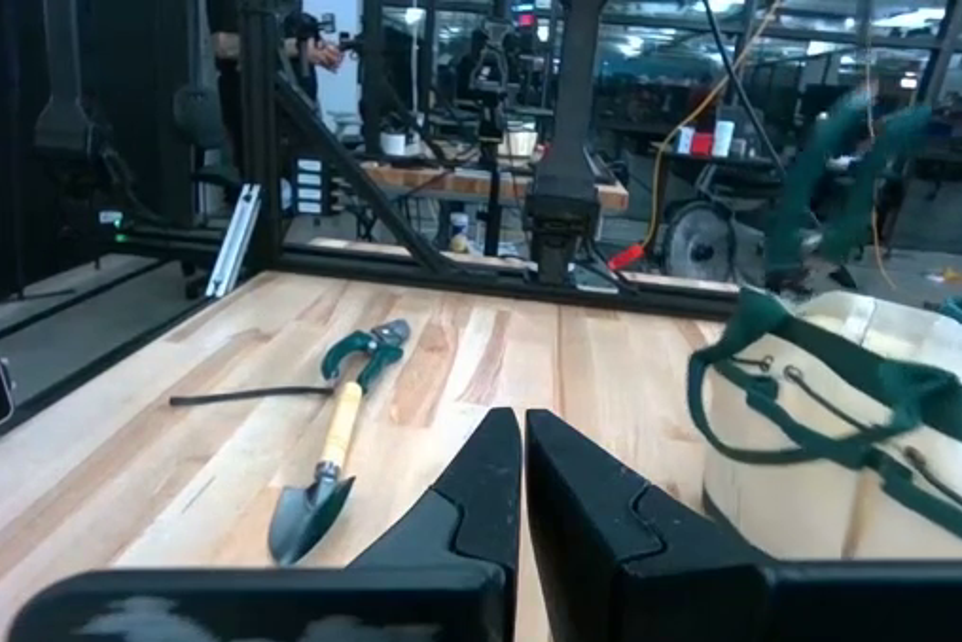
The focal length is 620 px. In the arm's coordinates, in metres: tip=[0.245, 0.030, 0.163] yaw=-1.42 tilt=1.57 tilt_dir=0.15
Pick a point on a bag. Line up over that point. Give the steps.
Bag: pixel (896, 442)
Spot straight below the gripper: below the image
Error right in the image ≈ 0.160 m
Error up in the image ≈ 0.117 m
Image right, in the arm's axes = (cos(yaw), sin(yaw)) = (cos(-1.42), sin(-1.42)) = (0.150, -0.989)
Image up, in the arm's axes = (-sin(yaw), cos(yaw)) = (0.989, 0.150)
Move = error right * image right + error up * image up = 0.160 * (0.150, -0.989) + 0.117 * (0.989, 0.150) = (0.140, -0.141) m
New position = tip + move = (0.245, 0.030) + (0.140, -0.141) = (0.385, -0.111) m
Distance to move = sqrt(0.140^2 + (-0.141)^2) = 0.199 m
Lined up already (within 0.02 m)? 0.199 >= 0.02, so no
